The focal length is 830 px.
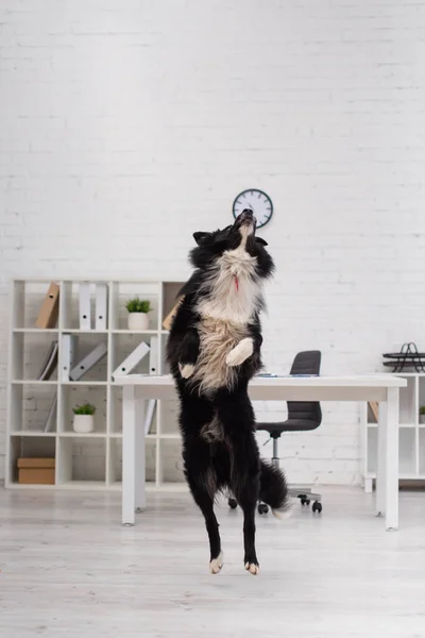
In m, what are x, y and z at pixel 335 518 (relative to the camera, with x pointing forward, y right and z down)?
(4.76, 0.71, 1.15)

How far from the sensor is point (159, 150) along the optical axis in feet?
21.1

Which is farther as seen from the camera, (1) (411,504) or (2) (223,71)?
(2) (223,71)

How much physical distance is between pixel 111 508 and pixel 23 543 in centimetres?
118

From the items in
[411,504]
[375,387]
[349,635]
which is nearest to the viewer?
[349,635]

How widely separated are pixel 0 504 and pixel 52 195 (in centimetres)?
247

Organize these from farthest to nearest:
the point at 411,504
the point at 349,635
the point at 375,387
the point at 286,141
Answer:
the point at 286,141 → the point at 411,504 → the point at 375,387 → the point at 349,635

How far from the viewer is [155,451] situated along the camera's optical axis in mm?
6234

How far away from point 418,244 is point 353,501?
6.84 feet

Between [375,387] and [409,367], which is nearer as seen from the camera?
[375,387]

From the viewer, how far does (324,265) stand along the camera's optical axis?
6.35 metres

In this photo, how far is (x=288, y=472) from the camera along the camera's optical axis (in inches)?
245

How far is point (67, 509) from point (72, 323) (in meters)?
1.82

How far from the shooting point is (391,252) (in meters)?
6.34

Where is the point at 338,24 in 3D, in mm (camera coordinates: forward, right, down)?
(6426, 977, -2280)

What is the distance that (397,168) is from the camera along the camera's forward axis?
638 centimetres

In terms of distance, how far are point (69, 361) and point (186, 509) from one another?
1.59 metres

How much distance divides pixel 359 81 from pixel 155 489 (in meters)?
3.47

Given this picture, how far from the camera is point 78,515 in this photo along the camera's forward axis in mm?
4805

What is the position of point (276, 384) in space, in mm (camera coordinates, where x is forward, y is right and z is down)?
(4289, 333, 339)

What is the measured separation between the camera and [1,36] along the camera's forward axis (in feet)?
21.5

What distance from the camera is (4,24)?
6.54 m
